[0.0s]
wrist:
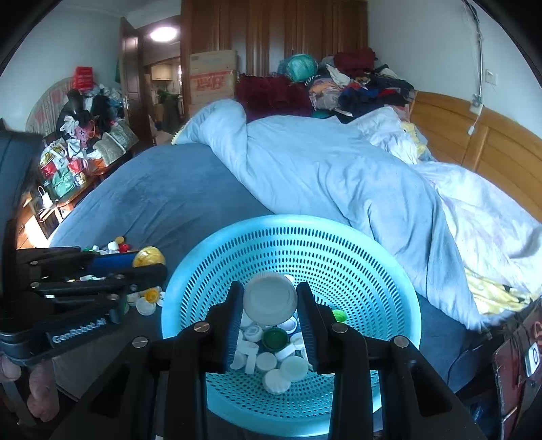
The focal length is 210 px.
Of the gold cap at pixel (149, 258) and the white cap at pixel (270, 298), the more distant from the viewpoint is the gold cap.
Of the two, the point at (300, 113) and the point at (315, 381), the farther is the point at (300, 113).
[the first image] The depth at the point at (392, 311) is 0.259 m.
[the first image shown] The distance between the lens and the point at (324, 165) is 0.638 m.
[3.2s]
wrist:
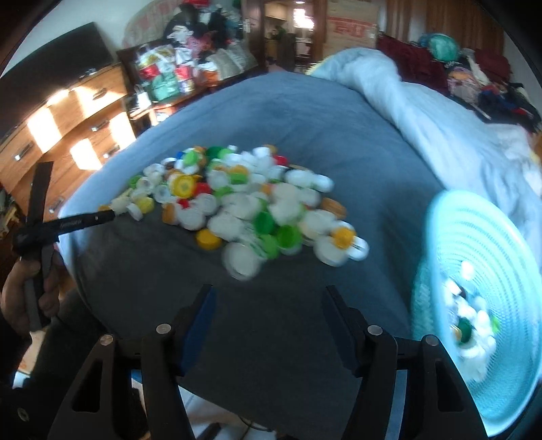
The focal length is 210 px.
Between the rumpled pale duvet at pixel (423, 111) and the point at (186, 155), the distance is 0.769 m.
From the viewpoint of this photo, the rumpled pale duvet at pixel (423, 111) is 0.482 m away.
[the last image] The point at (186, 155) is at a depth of 0.344 m.
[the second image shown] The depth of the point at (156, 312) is 0.209 m.
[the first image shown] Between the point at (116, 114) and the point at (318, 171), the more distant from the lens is the point at (116, 114).
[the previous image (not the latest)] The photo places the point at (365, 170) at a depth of 0.558 m.
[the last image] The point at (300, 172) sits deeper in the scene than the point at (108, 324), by 0.110 m.
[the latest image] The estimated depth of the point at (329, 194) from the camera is 0.332 m.
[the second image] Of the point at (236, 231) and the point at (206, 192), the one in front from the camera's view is the point at (236, 231).
